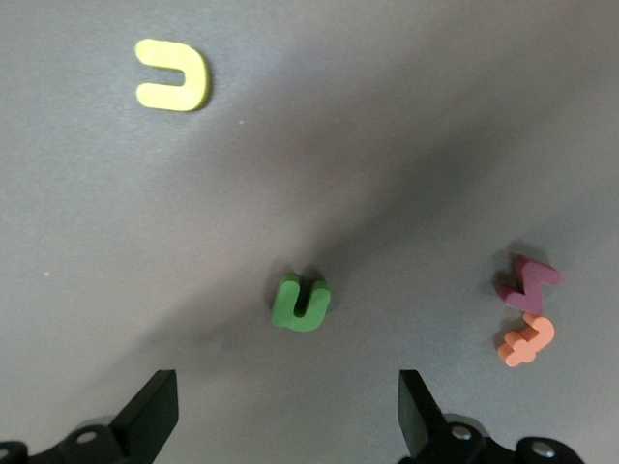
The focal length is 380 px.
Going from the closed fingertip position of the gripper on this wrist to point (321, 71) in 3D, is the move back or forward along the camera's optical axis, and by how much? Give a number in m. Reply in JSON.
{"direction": "back", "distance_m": 0.019}

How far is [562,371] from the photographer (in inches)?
8.10

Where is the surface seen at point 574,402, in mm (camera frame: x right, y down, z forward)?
(150, 96, 213)

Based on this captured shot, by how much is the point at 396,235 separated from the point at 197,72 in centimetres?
10.5

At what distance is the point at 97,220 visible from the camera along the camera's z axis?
6.14 inches

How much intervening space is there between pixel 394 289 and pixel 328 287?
0.03 meters

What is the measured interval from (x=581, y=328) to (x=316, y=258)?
0.488ft

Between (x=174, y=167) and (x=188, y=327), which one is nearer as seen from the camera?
(x=174, y=167)

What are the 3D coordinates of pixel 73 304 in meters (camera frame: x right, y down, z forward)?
(-0.107, 0.031, 0.167)

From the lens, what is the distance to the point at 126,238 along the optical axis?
0.523 feet

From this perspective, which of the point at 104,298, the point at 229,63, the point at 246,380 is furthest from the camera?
the point at 246,380

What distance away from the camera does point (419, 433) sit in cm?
11.9

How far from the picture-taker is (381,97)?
0.15m

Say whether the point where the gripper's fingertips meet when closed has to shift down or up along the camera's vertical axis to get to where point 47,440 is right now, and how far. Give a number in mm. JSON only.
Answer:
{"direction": "down", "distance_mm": 41}

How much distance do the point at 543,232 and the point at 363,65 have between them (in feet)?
0.38

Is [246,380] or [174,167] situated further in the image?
[246,380]

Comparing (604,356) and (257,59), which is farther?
(604,356)

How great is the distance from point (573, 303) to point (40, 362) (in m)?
0.26

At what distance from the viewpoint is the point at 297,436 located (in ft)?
0.66

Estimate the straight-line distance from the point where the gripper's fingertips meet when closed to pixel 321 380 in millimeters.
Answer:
34

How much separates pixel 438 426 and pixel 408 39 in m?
0.14

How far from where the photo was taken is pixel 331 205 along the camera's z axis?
163 millimetres

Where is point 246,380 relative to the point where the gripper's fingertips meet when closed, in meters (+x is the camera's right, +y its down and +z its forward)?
(-0.023, 0.010, 0.024)

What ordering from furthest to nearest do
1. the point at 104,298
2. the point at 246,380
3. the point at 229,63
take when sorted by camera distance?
the point at 246,380 > the point at 104,298 > the point at 229,63

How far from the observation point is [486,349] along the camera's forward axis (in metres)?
0.20

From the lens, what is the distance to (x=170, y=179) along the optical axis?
0.15 m

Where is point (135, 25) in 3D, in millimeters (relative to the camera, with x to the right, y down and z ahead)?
(-64, -76, 135)
